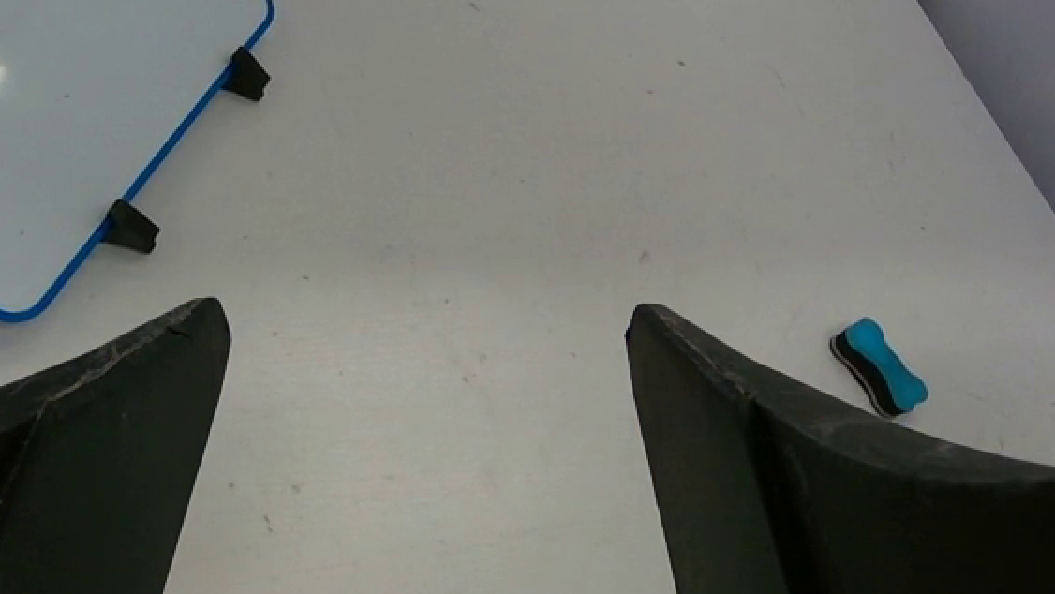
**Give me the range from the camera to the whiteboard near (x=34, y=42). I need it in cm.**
approximately 41.6 centimetres

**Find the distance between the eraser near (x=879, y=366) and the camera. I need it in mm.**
approximately 547 millimetres

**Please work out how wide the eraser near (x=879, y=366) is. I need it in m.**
approximately 0.035 metres

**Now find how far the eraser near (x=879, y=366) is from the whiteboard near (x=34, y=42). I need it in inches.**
approximately 24.1 inches

